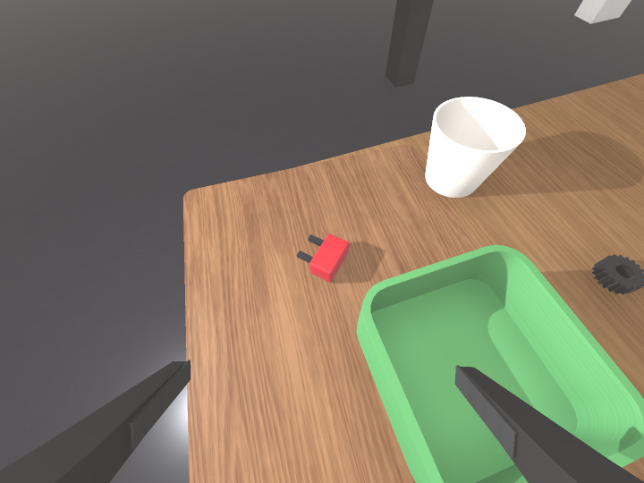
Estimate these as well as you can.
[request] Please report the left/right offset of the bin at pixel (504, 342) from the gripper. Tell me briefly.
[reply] Close to 15 cm to the right.
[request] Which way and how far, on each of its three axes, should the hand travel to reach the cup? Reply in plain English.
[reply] Approximately 17 cm to the right, 15 cm up and 24 cm forward.
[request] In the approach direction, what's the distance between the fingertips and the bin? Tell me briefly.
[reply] 14 cm forward.
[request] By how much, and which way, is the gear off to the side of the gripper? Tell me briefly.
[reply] 27 cm to the right, more or less.
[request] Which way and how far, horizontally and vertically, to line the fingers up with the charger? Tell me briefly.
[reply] Shift 0 cm to the right and 2 cm up.
